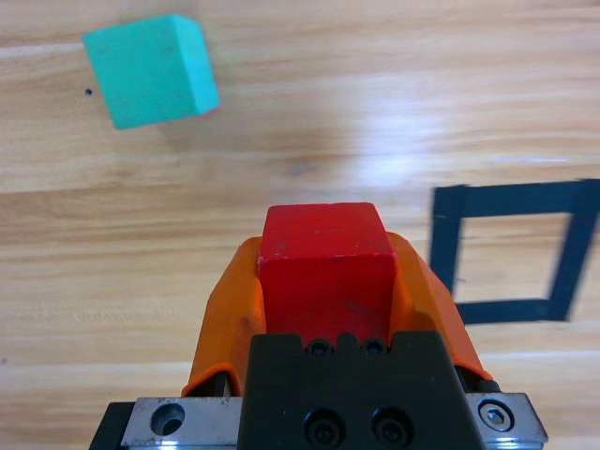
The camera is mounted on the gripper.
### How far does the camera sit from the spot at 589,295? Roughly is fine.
24 cm

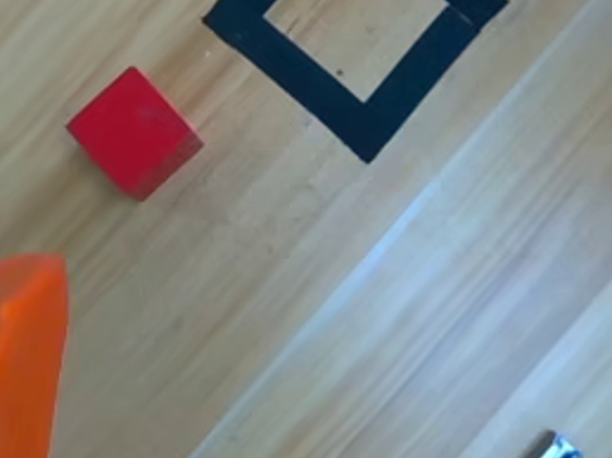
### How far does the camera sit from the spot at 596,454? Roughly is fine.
42 cm

